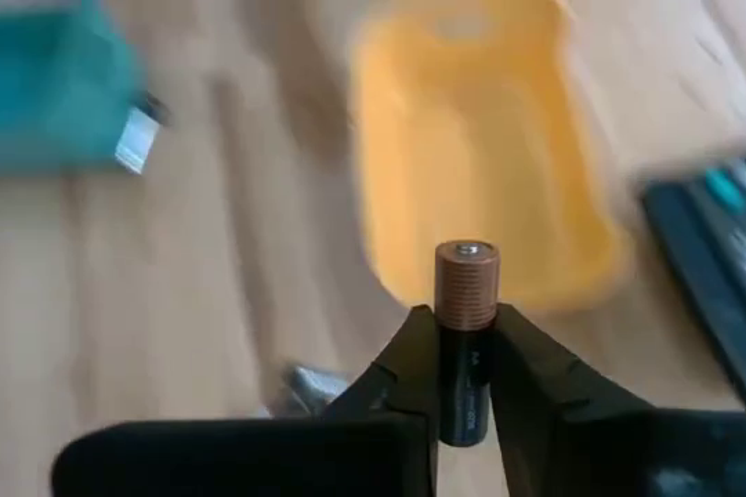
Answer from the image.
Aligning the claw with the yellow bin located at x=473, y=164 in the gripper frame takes 0.020 m to the right and 0.012 m up.
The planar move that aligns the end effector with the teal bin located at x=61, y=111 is 0.199 m to the left and 0.043 m up.
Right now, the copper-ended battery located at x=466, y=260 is 0.026 m from the gripper tips.
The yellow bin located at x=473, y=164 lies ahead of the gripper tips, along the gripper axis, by 0.161 m.
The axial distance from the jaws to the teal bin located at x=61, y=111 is 0.148 m.
